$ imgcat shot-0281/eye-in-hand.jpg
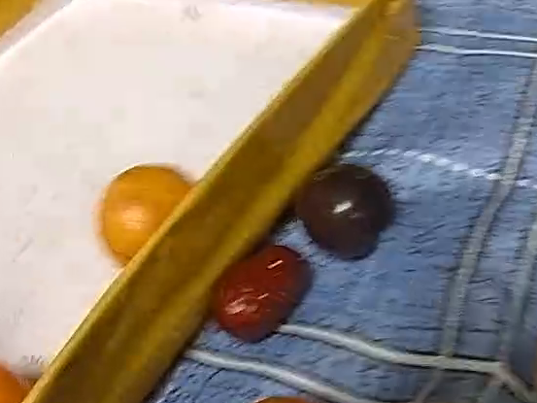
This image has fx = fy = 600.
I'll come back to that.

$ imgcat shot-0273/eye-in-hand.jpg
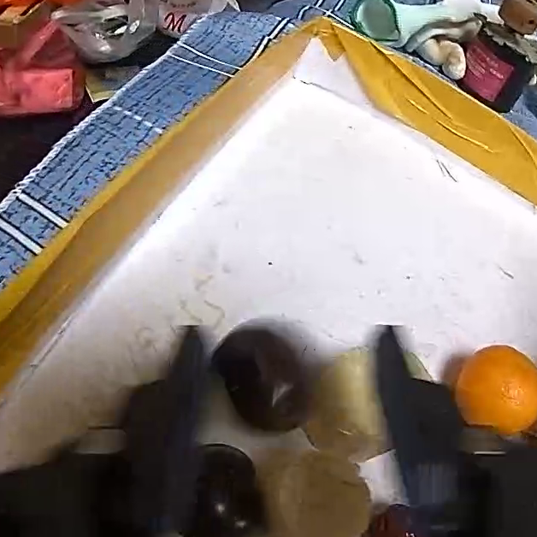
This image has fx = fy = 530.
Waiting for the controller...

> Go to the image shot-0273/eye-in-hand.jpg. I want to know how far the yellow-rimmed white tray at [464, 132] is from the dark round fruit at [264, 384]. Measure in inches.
As the crow flies, the yellow-rimmed white tray at [464, 132] to the dark round fruit at [264, 384] is 8.0 inches.
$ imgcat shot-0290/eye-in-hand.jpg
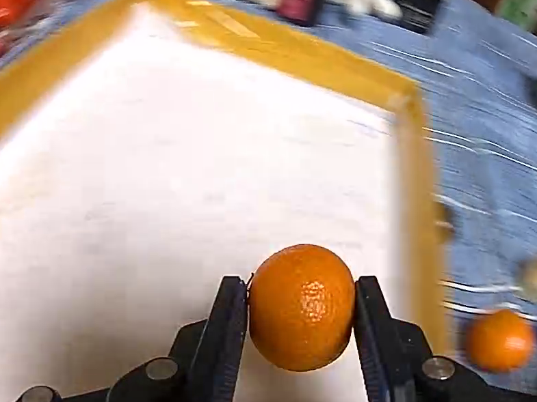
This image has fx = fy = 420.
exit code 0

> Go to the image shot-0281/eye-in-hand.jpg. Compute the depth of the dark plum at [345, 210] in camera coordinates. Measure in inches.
The dark plum at [345, 210] lies at roughly 6.4 inches from the camera.
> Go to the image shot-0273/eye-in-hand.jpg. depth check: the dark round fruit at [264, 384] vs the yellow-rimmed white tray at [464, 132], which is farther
Of the dark round fruit at [264, 384] and the yellow-rimmed white tray at [464, 132], the one with the larger depth is the yellow-rimmed white tray.
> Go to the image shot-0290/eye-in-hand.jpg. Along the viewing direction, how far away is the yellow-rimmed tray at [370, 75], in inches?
The yellow-rimmed tray at [370, 75] lies at roughly 11.9 inches from the camera.
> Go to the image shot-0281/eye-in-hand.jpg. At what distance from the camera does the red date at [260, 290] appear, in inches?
The z-distance from the camera to the red date at [260, 290] is 6.1 inches.
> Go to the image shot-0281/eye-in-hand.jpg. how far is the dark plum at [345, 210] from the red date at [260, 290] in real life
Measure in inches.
The 3D distance between the red date at [260, 290] and the dark plum at [345, 210] comes to 1.3 inches.
